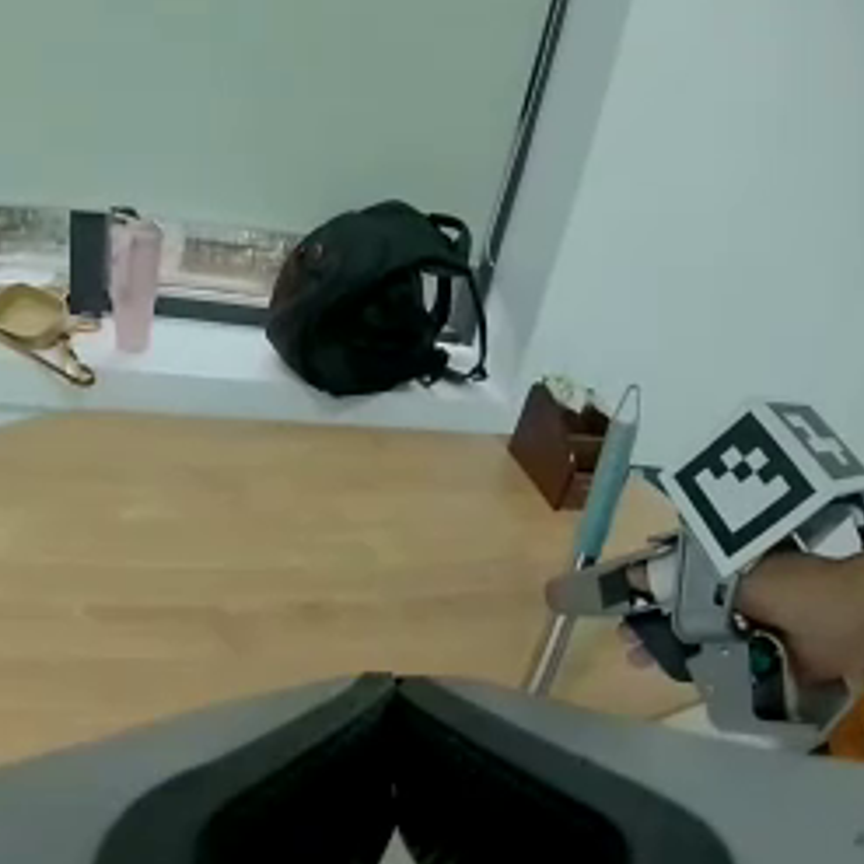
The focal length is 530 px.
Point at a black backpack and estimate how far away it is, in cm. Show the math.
Position in the image: (351, 320)
Endpoints: (360, 212), (384, 388)
Apparent size = √((384 − 360)² + (388 − 212)²) = 178 px
Real size ≈ 33.6 cm
Depth = focal length × real size ÷ apparent size = 530 × 33.6 ÷ 178 = 100.0 cm
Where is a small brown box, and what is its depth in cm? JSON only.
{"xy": [561, 442], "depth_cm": 67.5}
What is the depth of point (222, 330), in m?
1.154
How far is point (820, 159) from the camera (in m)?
1.014
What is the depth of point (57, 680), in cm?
32.5
